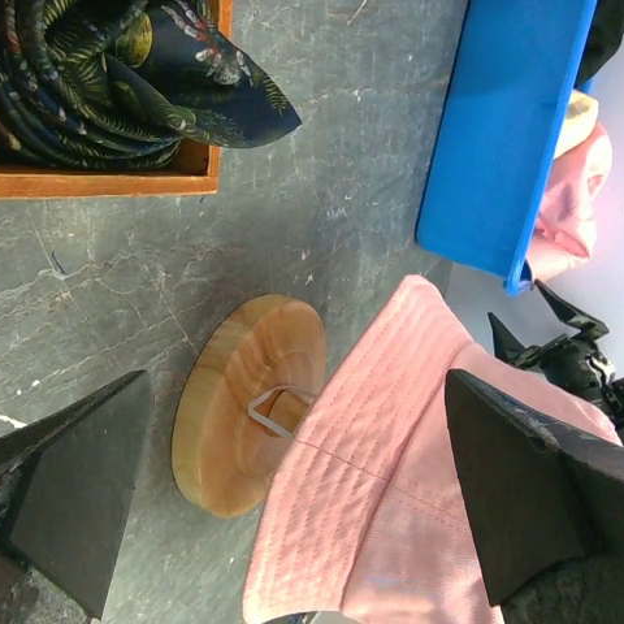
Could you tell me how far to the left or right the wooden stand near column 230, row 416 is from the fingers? left: 40 mm
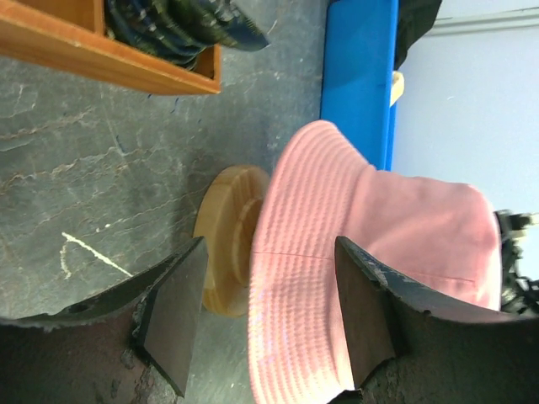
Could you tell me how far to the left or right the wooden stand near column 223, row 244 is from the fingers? left: 41 mm
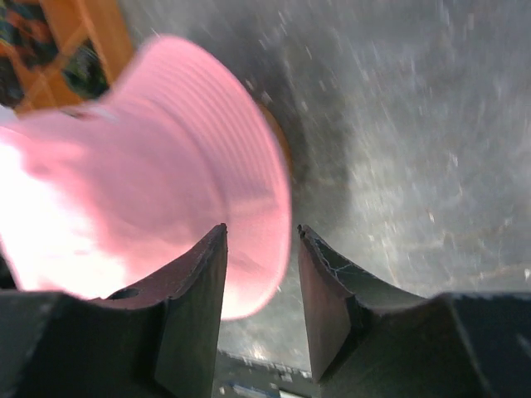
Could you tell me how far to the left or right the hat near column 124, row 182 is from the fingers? left: 84 mm
